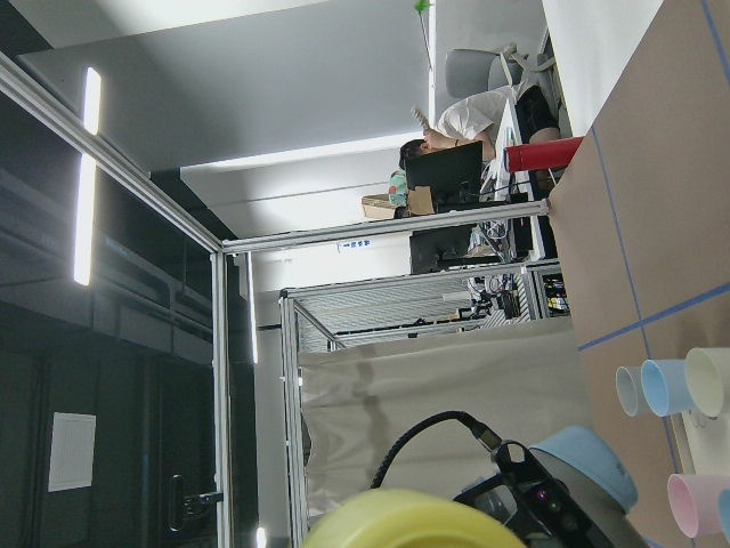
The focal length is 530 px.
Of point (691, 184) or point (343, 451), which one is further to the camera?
point (343, 451)

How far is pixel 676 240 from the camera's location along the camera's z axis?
0.78 metres

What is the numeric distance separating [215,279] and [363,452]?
2.794ft

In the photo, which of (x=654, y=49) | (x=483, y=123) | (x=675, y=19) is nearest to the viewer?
(x=675, y=19)

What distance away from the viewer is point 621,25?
1086mm

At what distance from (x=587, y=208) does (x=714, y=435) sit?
539mm

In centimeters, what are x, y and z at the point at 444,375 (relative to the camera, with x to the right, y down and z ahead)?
(28.0, 37.0, 190.0)

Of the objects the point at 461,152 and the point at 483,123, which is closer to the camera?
the point at 461,152

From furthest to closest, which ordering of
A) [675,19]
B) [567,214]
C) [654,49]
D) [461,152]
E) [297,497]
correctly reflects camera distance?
[461,152]
[297,497]
[567,214]
[654,49]
[675,19]

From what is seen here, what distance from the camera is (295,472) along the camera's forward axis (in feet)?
6.12

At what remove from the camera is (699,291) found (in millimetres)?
735

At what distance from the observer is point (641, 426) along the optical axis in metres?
0.99

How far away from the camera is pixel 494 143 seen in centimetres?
260.1

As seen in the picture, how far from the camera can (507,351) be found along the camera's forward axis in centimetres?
189.5

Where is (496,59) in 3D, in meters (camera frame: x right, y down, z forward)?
(0.704, -1.146, 2.847)

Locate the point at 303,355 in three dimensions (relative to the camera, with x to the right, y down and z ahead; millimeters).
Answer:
(-234, 312, 1974)

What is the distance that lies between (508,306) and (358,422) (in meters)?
0.82

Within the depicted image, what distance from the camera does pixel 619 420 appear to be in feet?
3.59

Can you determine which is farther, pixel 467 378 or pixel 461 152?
pixel 461 152

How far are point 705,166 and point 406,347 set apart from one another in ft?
4.45

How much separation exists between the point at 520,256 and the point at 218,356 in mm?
1296

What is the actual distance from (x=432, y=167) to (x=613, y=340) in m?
1.27

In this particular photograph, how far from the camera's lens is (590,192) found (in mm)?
1106
